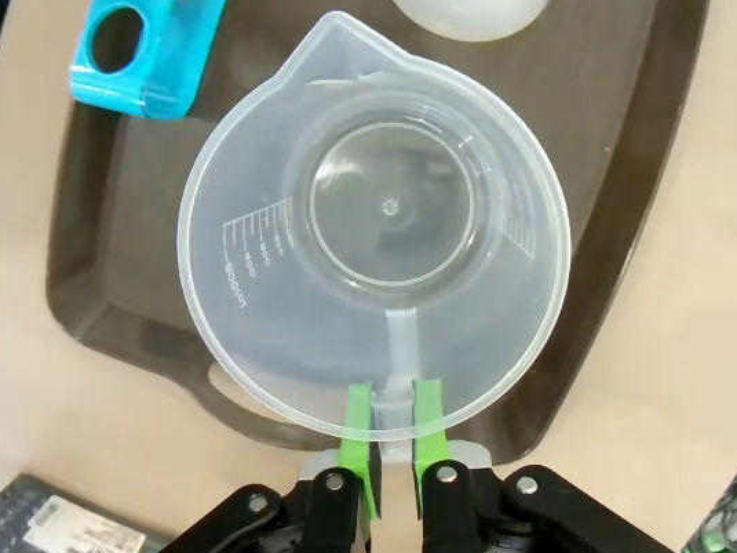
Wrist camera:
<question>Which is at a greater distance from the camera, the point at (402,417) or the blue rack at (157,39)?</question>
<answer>blue rack at (157,39)</answer>
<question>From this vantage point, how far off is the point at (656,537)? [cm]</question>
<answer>32.8</answer>
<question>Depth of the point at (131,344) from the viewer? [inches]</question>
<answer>10.0</answer>
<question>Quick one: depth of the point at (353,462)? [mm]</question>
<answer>108</answer>
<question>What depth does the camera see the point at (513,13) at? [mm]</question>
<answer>192</answer>
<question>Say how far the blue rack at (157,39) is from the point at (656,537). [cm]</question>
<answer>47.5</answer>
